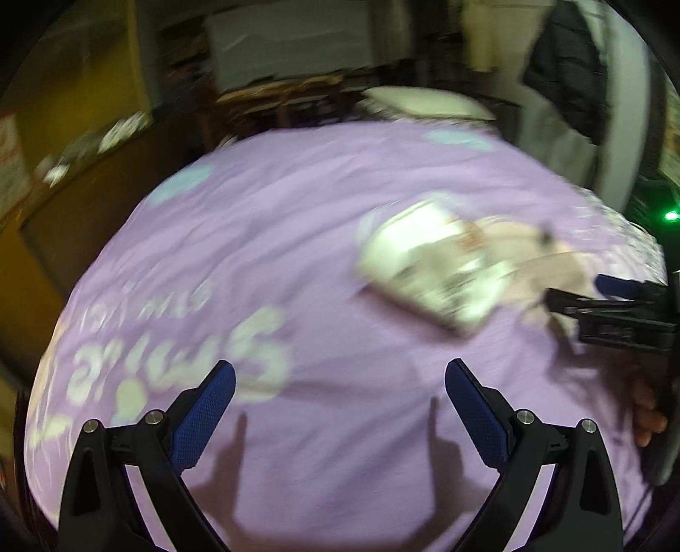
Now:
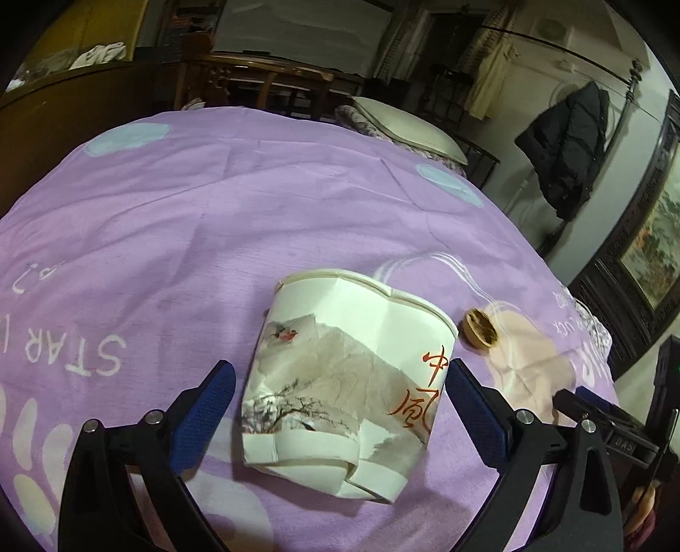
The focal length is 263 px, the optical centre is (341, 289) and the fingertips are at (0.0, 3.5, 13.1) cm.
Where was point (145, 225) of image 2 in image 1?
[215, 229]
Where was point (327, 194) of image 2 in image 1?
[341, 176]
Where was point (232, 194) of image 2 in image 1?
[270, 196]
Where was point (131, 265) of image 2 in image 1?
[209, 256]
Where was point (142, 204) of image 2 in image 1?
[209, 218]
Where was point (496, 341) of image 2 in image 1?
[484, 239]
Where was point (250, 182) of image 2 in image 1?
[282, 185]
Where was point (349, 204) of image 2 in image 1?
[357, 178]
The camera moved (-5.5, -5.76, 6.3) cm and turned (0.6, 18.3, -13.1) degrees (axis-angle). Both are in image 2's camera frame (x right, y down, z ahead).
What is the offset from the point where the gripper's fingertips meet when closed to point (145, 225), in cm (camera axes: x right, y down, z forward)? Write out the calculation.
Match in image 1: (215, 229)
Lens distortion: large, but it has little effect on this depth
Without the rotation = (215, 229) rotated by (-0.6, -18.3, 13.1) degrees = (113, 174)
Shift in y = 174 - 225 = -51 px
Pixels from centre = 174 - 289 = -115 px
Depth = (focal length * move down - pixels from centre * move ahead) / shift = (263 * (-5.76) - (-115) * 6.3) / (-51) = (-1514.88 - (-724.5)) / (-51) = -790.38 / (-51) = 15.5 cm
Right of the camera ≈ -15.0 cm
Down from the camera ≈ -4.9 cm
Offset = (right, down, depth) - fingertips = (-15.0, -4.9, 15.5) - (0.0, 3.5, 13.1) = (-15.0, -8.4, 2.4) cm
Between the fingers? no
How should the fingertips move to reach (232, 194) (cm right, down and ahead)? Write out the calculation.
Match in image 1: (270, 196)
Lens distortion: too large to triangulate
Depth by eye ≈ 20.2 cm
Right of the camera ≈ -9.4 cm
Down from the camera ≈ -8.2 cm
Offset = (right, down, depth) - fingertips = (-9.4, -8.2, 20.2) - (0.0, 3.5, 13.1) = (-9.4, -11.7, 7.1) cm
Between the fingers? no
